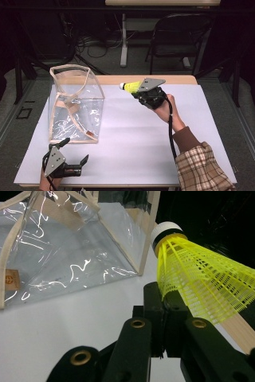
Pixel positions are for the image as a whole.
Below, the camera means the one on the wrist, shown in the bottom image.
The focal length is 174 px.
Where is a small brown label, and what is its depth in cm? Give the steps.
Pixel: (13, 279)
Opposite edges: (12, 270), (12, 290)
Apparent span = 290 - 270 = 20 px
Actual span ≈ 3.0 cm
Depth = focal length * actual span / apparent span = 174 * 3.0 / 20 = 26.1 cm
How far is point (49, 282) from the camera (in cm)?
29.6
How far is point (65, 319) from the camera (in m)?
0.265
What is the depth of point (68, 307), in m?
0.279
